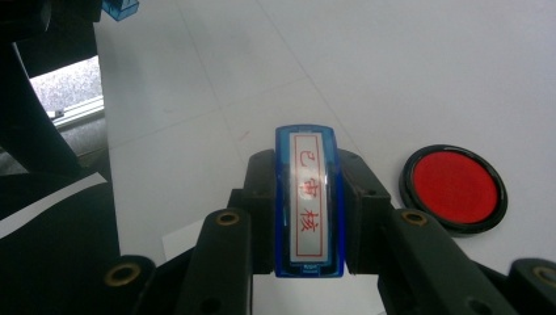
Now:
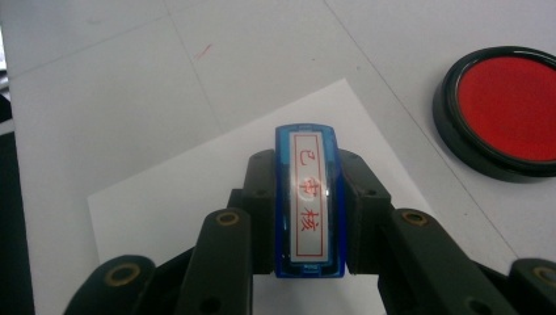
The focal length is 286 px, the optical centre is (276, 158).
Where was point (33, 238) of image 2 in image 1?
hidden
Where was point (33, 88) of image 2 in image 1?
[125, 156]
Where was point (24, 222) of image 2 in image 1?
[116, 250]
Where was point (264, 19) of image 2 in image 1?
[285, 114]
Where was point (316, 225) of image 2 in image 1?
moved
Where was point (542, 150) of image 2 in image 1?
[466, 216]
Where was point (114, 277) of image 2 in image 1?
on the gripper
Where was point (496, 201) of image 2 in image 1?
hidden
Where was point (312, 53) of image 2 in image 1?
hidden
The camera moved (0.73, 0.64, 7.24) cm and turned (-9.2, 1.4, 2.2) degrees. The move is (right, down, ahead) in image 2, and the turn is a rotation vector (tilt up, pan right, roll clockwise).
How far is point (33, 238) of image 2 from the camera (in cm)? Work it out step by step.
In image 1: hidden, so can't triangulate
Depth by eye: about 13.8 cm
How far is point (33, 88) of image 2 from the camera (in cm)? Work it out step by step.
In image 1: (125, 156)
Lens distortion: small
With the camera's turn undone = (125, 156) rotated by (9.2, -1.4, -2.2) degrees = (113, 115)
Shift in x = 113 - 33 = 80 px
Pixels from centre = 113 - 276 = -163 px
Depth = (focal length * move right - pixels from centre * move ahead) / shift = (286 * 0.73 - (-163) * 7.24) / 80 = (208.78 - (-1180.12)) / 80 = 1388.9 / 80 = 17.4 cm
